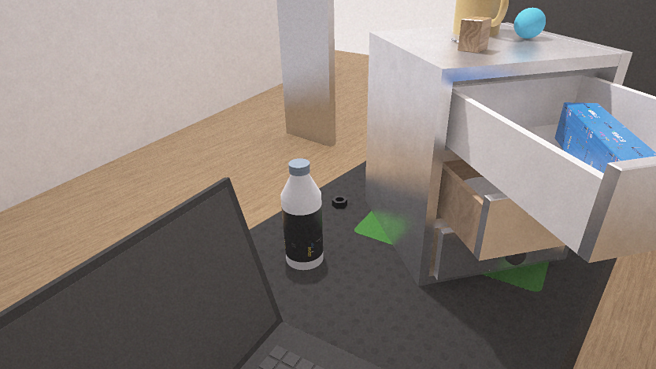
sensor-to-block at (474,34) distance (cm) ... 52
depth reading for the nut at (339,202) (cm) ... 80
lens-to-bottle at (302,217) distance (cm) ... 61
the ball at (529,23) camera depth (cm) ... 58
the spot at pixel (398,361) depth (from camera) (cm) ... 50
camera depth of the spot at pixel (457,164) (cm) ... 70
